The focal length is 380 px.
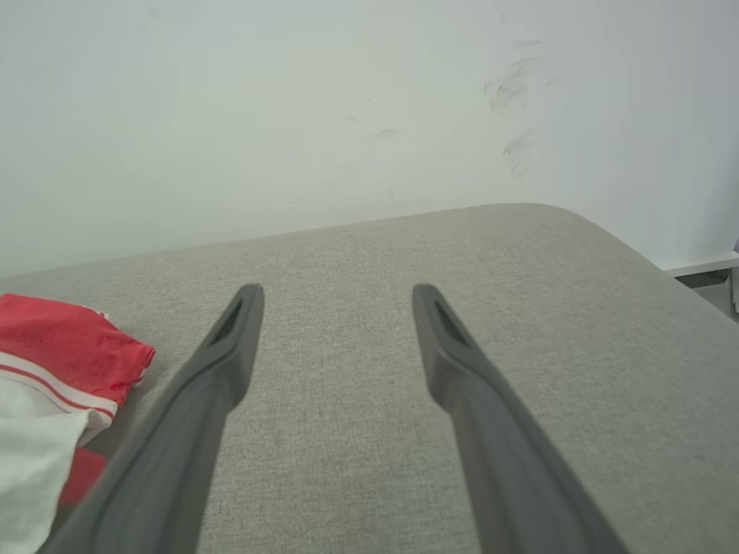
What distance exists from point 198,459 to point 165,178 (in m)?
0.598

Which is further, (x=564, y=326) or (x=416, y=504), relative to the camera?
(x=564, y=326)

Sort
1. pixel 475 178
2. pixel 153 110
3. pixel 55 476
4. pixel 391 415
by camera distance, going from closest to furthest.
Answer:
1. pixel 55 476
2. pixel 391 415
3. pixel 153 110
4. pixel 475 178

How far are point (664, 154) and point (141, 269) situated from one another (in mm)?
839

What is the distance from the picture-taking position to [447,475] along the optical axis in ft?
0.675

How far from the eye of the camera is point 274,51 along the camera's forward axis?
49.2 cm

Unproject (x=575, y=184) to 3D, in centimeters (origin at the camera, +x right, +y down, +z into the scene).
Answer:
(35.5, -16.1, 67.5)

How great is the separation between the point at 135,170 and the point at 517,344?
57.0 cm

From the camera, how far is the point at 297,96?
52.6 centimetres

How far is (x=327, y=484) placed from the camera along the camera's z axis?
202 millimetres

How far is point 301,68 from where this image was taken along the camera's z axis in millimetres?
509

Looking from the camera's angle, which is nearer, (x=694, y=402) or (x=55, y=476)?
(x=55, y=476)

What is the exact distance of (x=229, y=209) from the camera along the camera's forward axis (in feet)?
1.957

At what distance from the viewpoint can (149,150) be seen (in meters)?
0.528

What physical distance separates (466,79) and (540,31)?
0.117 metres

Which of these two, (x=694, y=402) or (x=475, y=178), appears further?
(x=475, y=178)

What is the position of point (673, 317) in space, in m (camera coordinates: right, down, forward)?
(0.233, 0.031, 0.302)

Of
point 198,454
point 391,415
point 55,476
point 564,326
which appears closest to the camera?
point 198,454

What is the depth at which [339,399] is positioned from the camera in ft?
0.797

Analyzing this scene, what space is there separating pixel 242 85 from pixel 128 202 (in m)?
0.261

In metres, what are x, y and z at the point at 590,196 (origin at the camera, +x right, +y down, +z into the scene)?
(0.390, -0.143, 0.693)

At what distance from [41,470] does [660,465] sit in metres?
0.311

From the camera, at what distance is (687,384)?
249mm
